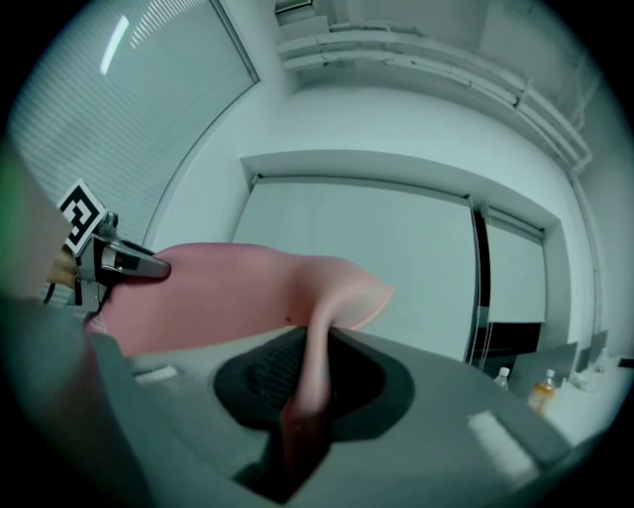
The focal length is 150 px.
What's the length of the vector from the point at column 258, row 149 to the point at column 303, row 218, in mm? No need to be exact. Just the number.

544

Is the point at column 429, row 309 further away from the camera than the point at column 303, row 218?

No.

Now find how far the point at column 301, row 140 is from the point at column 347, row 175. Measure in mm. No need to be exact. Just the number.

321

what depth is the point at column 347, row 175 at
Measure in mm. No need to be exact. Just the number.

763

depth from camera for the point at column 340, row 121
Measure in mm. No need to be exact. Just the number.

712

What depth does the camera see the point at column 301, row 140 at, in mm? No need to be exact. Just the number.

712

what depth is the point at column 258, row 149 at
Measure in mm. No need to be exact. Just the number.

771

From this vantage point, how far off is the point at column 332, row 169, in mm? No need to be exact. Just the number.

748

